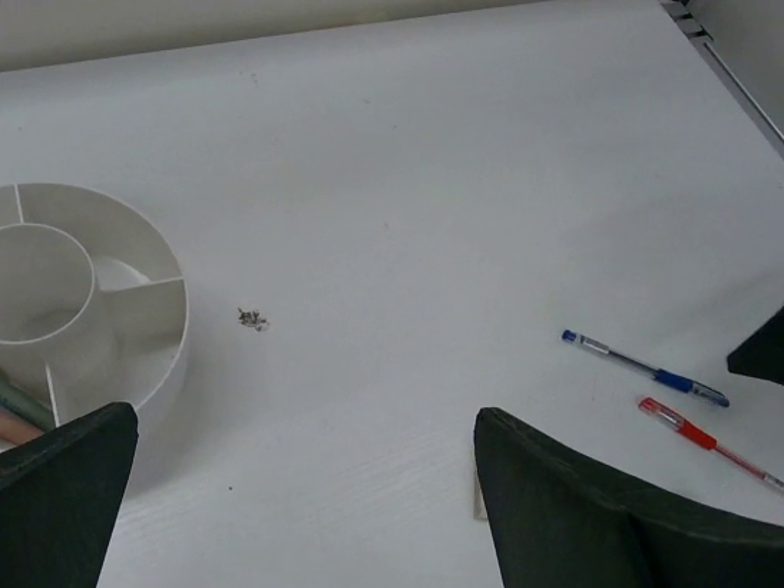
Q1. Lateral offset, tool tip to the blue pen at (667,379)? Use a full sentence.
A1. Measured sideways from the fingers, the position of the blue pen at (667,379) is 283 millimetres right.

Q2. Estimate depth: the blue pen at (667,379). Use a full sentence.
A2. The camera sees the blue pen at (667,379) at a depth of 448 millimetres.

Q3. Could you estimate how far the red pen at (651,408) is from the fingertips of the gripper? Use a full sentence.
A3. Measured at the fingertips, my distance to the red pen at (651,408) is 390 millimetres.

